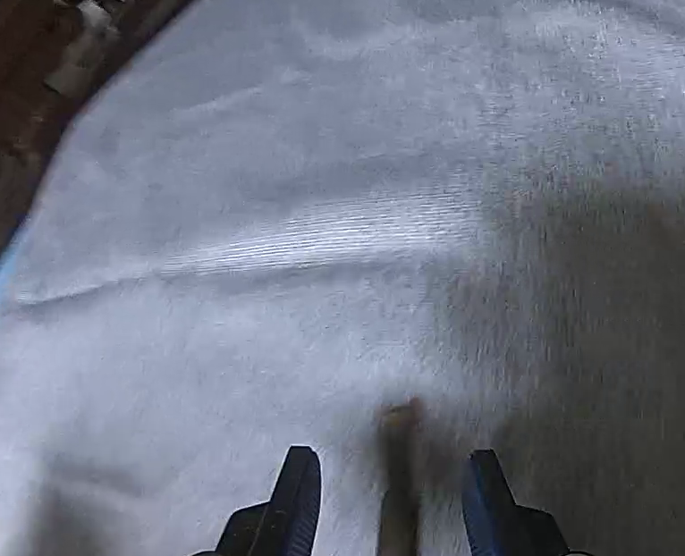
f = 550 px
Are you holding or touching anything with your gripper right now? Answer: No, your question finds my gripper open, with a brown stick-like object between the fingers but not gripped by them.
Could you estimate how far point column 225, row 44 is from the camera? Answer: The depth is 33.6 centimeters.
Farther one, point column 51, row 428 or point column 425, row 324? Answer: Point column 51, row 428 lies farther out.
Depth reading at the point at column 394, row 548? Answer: Looks like 13.3 centimeters.
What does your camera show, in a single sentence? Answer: It shows two dark gripper fingers on either side of a thin, brownish stick-like object, over a wrinkled, pale cloth-like surface.
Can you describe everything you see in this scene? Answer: A pale grey-white cloth with a wrinkle across it covers most of the view, with shadows falling on the right side and at the lower left. Two dark gripper fingers reach in from the bottom edge, and a blurry brown stick-like object lies between them. The upper-left corner shows a dark brown area beyond the cloth's edge.
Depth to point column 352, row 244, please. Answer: Maybe 19.1 centimeters.
